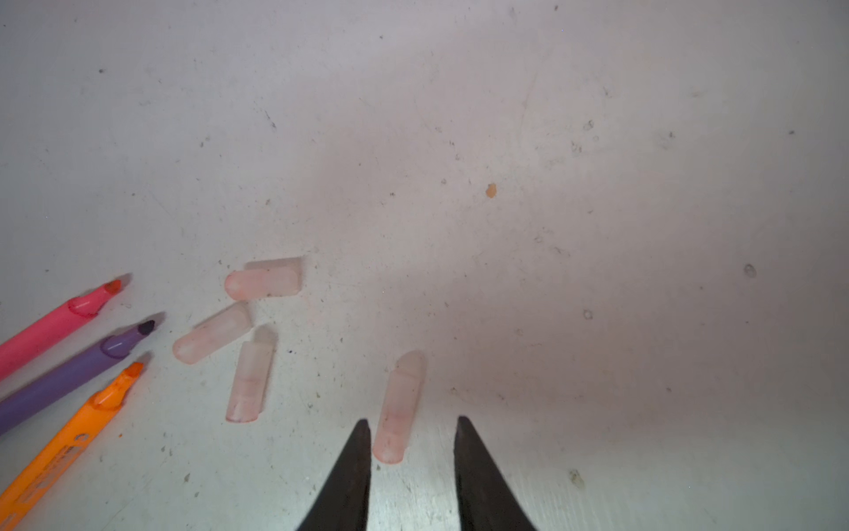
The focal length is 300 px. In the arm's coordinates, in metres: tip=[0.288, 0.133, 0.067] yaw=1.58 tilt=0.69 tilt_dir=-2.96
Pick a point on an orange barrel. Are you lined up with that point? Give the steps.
Orange barrel: at (55, 455)
Where the gripper would land, going straight down: (420, 396)
Error right in the picture ≈ -0.189 m
Error up in the picture ≈ -0.027 m
Picture right, in the arm's axes = (cos(yaw), sin(yaw)) = (cos(1.58), sin(1.58)) = (-0.009, 1.000)
Picture up, in the arm's axes = (-sin(yaw), cos(yaw)) = (-1.000, -0.009)
Move = error right × picture right + error up × picture up = -0.189 × (-0.009, 1.000) + (-0.027) × (-1.000, -0.009) = (0.029, -0.189) m
New position = tip + move = (0.288, 0.133) + (0.029, -0.189) = (0.317, -0.056) m
Distance to move = √(0.029² + (-0.189)²) = 0.191 m
Lined up (within 0.02 m)? 0.191 ≥ 0.02, so no
